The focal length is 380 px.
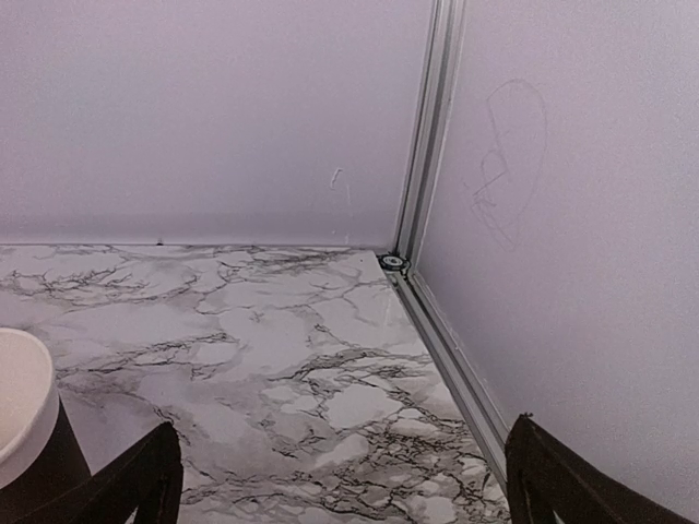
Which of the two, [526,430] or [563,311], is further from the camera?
[563,311]

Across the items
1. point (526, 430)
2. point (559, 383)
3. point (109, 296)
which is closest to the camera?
point (526, 430)

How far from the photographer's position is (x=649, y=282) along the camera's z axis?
0.580 ft

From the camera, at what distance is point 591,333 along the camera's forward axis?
223 millimetres

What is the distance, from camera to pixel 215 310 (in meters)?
0.345

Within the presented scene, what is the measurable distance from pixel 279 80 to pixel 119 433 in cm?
40.0

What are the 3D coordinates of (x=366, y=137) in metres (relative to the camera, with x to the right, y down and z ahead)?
(0.033, -0.157, 0.468)

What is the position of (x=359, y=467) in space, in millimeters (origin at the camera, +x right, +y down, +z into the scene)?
(12, 133, 216)

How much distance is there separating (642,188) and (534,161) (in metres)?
0.116

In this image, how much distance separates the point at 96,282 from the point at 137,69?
0.840ft

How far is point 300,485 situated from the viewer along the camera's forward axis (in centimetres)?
20.0

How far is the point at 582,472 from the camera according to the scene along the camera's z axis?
0.201 ft

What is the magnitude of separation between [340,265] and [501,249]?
0.192 m

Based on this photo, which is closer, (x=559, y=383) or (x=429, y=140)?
(x=559, y=383)

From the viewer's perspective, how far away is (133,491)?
6.6cm

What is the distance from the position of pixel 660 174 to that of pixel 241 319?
13.77 inches

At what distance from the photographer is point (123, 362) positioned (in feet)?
0.865

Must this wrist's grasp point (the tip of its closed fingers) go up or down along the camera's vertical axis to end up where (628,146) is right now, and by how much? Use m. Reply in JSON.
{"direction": "up", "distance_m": 0.125}

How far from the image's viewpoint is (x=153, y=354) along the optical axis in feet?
0.916

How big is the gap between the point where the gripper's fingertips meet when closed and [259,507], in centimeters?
13.7

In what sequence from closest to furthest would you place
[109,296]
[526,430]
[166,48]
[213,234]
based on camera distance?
[526,430], [109,296], [166,48], [213,234]

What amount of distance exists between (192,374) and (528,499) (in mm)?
253

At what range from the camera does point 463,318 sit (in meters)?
0.402

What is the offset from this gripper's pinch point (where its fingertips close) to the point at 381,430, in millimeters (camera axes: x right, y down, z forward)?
(28, 69, 151)

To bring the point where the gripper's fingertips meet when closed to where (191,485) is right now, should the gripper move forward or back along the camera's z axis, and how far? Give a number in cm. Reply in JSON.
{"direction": "forward", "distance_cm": 9.3}

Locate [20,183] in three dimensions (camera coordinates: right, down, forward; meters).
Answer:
(-0.454, -0.106, 0.392)

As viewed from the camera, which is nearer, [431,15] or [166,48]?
[166,48]
